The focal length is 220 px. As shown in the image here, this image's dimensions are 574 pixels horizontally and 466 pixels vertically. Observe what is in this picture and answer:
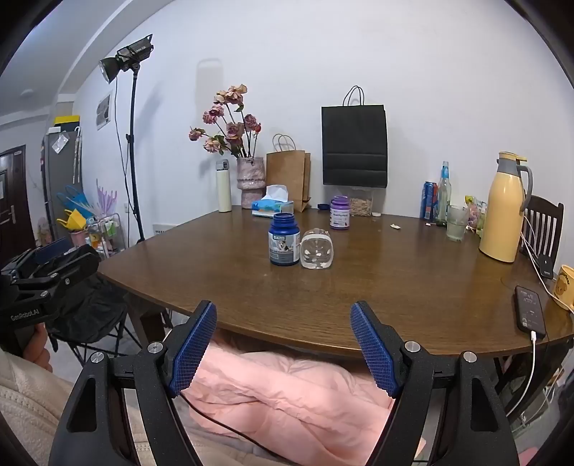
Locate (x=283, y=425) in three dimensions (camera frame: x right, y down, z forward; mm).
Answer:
(0, 234, 212)

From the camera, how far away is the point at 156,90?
1.067 metres

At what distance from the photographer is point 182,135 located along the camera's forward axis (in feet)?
3.664

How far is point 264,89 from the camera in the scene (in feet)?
2.877

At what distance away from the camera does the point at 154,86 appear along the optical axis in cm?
106.0

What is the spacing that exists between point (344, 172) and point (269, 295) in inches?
24.51

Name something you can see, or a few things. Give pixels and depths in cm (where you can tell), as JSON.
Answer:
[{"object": "cup", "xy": [316, 248], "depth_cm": 41.8}, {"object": "blue bottle", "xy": [284, 245], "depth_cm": 42.6}, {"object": "glass", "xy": [456, 223]}, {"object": "purple bottle", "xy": [340, 212], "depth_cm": 65.3}, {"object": "charging phone", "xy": [530, 313]}]

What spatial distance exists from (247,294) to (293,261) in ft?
0.434

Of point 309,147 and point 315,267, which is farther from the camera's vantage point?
point 309,147

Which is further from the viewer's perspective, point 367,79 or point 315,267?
point 367,79

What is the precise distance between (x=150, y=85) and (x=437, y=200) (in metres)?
1.919

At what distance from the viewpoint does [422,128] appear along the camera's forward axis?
70.8cm

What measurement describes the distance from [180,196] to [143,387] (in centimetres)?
140.8

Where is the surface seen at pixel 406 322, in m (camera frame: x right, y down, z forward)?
(0.172, 0.111, 0.260)

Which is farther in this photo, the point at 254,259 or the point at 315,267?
the point at 254,259

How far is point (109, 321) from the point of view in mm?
767

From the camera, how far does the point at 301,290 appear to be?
35.8cm

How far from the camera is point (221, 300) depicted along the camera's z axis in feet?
1.098
